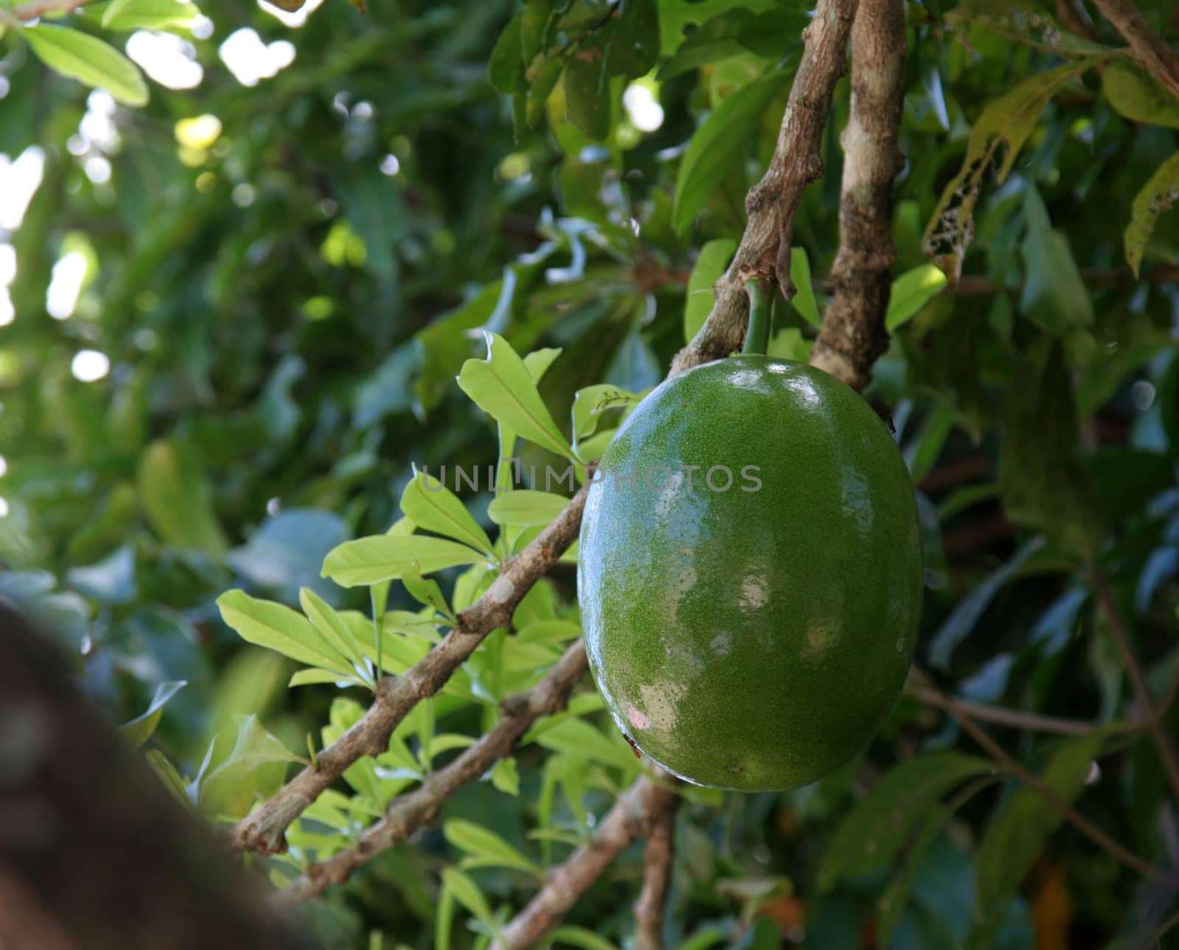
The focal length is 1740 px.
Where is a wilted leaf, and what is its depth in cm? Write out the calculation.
Location: (984, 155)
Edge pixels: (929, 256), (1085, 58)
Size in the image = √((1085 − 929)² + (256 − 58)²) = 252 px
Actual size ≈ 11.9 cm
Depth = focal length × actual size ÷ size in the image = 1740 × 11.9 ÷ 252 = 82.2 cm
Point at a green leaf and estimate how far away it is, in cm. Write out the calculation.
Location: (1046, 452)
Edge pixels: (1034, 342), (1065, 550)
Size in the image = √((1065 − 1034)² + (550 − 342)²) = 210 px
Actual size ≈ 12.9 cm
Depth = focal length × actual size ÷ size in the image = 1740 × 12.9 ÷ 210 = 106.9 cm
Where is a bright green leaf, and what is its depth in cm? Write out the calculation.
Location: (393, 558)
Edge pixels: (323, 564), (483, 556)
Size in the image = √((483 − 323)² + (564 − 556)²) = 160 px
Actual size ≈ 6.7 cm
Depth = focal length × actual size ÷ size in the image = 1740 × 6.7 ÷ 160 = 72.9 cm
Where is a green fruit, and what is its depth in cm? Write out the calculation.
Location: (751, 574)
Edge pixels: (744, 790), (754, 358)
Size in the image = √((754 − 744)² + (790 − 358)²) = 432 px
Actual size ≈ 15.7 cm
Depth = focal length × actual size ÷ size in the image = 1740 × 15.7 ÷ 432 = 63.2 cm
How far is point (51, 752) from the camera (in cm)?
42.9
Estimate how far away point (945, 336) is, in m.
1.011
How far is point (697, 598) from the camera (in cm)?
62.2
